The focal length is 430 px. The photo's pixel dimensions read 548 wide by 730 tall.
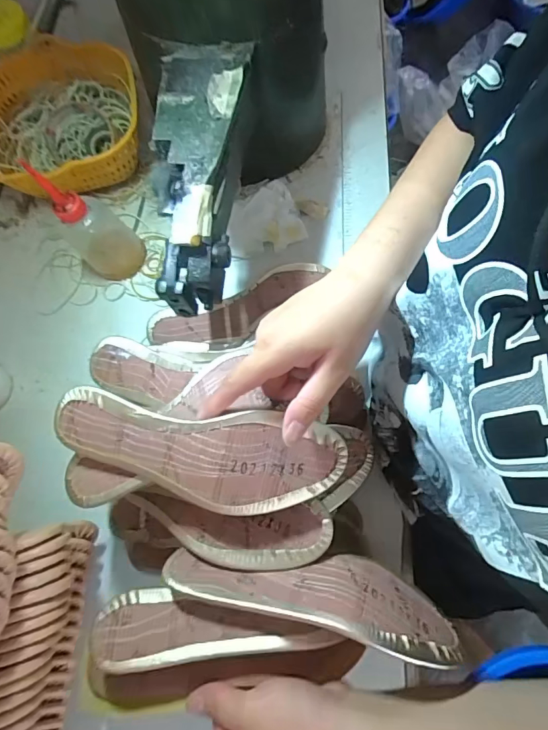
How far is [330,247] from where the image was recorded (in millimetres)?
533

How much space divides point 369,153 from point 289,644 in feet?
1.85

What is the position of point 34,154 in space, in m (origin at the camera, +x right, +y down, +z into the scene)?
(-0.288, -0.258, 0.537)

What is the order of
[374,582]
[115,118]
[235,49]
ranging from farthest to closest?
[115,118]
[235,49]
[374,582]

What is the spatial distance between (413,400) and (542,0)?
174.5 centimetres

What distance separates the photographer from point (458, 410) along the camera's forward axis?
0.807 feet

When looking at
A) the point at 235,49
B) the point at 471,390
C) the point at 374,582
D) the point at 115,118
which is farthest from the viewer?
the point at 115,118

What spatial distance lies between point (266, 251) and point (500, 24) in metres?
1.44

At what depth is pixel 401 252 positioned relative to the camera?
1.026 ft

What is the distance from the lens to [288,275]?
48.7cm

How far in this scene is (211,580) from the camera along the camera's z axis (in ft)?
1.11

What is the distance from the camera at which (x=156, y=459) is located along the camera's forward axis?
1.105 feet

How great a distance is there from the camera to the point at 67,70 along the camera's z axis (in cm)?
57.1

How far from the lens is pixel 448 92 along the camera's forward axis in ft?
4.47

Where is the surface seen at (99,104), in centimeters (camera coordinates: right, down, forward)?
(-21.7, -33.0, 54.4)

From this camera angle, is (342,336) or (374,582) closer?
(342,336)

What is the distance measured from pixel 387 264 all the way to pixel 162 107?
0.25 m

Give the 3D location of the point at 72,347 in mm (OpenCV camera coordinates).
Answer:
(-231, -24, 529)

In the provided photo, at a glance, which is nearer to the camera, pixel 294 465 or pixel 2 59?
pixel 294 465

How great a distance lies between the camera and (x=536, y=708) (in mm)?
284

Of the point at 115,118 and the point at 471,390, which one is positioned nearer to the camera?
the point at 471,390

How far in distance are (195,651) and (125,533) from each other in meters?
0.15

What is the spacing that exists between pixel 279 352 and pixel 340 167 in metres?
0.39
